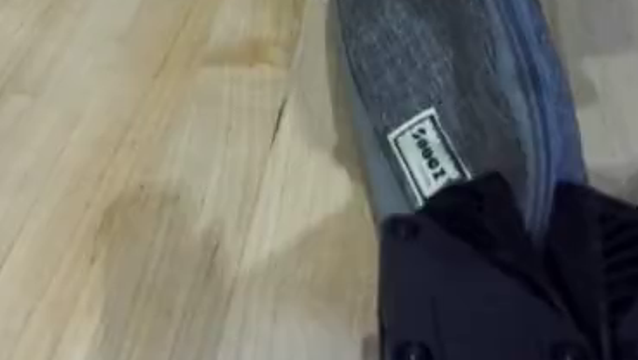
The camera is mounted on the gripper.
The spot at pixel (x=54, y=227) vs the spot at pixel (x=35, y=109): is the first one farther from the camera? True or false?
False

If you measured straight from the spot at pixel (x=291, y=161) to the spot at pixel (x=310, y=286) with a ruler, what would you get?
2.4 inches

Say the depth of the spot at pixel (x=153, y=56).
12.7 inches

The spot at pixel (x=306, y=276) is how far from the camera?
9.5 inches

